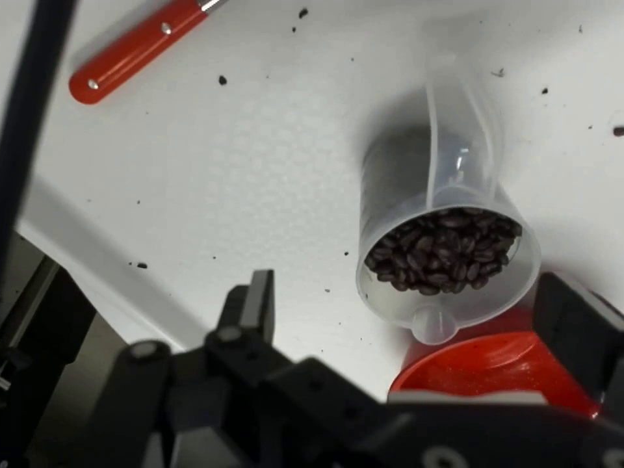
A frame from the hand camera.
What's the depth to the surface at column 162, row 164 in cm? Roughly is fine.
Answer:
That's 29 centimetres.
closest to cam between the surface at column 274, row 25 and the surface at column 138, row 186?
Answer:
The closer one is the surface at column 274, row 25.
Which is farther from the spot the photo was taken from, the surface at column 604, row 279 or the surface at column 405, row 121?
Answer:
The surface at column 604, row 279 is the more distant one.
